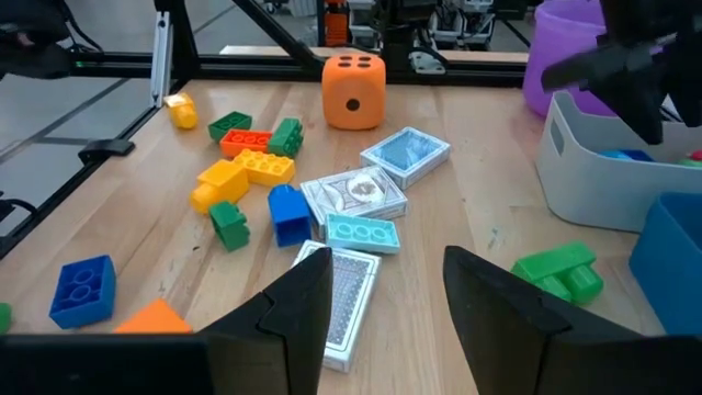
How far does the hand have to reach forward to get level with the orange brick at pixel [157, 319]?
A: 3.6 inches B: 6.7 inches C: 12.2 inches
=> A
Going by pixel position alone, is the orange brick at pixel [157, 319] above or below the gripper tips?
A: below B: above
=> A
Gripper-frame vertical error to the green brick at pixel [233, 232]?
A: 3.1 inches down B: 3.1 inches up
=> A
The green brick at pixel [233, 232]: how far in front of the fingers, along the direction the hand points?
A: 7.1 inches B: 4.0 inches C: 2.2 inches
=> A
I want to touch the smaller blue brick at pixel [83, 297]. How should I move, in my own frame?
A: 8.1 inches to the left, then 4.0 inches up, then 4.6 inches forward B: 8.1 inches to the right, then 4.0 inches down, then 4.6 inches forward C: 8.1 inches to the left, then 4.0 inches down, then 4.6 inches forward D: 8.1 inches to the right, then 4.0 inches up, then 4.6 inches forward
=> C
